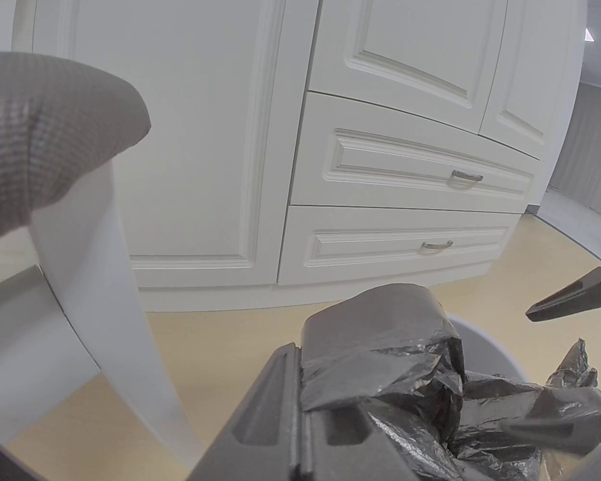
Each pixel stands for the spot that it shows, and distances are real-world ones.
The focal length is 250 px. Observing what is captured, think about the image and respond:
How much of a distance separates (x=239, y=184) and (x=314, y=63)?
209mm

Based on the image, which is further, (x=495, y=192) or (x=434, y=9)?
(x=495, y=192)

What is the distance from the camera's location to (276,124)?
1.091 feet

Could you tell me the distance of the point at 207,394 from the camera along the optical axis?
0.36 metres

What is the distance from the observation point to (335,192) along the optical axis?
421 mm

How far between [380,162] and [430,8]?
283mm

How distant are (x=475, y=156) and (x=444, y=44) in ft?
0.82

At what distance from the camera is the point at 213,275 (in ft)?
1.47

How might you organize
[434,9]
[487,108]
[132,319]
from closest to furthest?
[132,319] → [434,9] → [487,108]

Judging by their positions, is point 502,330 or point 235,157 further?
point 502,330

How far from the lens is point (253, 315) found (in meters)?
0.53

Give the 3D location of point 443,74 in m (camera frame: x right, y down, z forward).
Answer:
(0.256, -0.289, 0.347)

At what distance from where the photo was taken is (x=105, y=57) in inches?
8.50

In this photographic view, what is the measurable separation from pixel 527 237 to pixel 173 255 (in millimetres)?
1830

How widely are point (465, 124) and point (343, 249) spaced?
362 mm

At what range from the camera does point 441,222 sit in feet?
1.79

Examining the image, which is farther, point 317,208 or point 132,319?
point 317,208

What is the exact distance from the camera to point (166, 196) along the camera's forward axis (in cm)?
34.5

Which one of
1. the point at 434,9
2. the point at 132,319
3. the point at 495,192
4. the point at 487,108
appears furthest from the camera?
the point at 495,192

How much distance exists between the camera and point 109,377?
75mm

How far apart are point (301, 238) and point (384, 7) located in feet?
1.34

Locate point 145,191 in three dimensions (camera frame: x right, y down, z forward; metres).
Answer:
(-0.233, -0.071, 0.331)

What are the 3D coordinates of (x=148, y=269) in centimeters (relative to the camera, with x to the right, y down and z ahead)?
(-27.0, 5.5, 40.3)
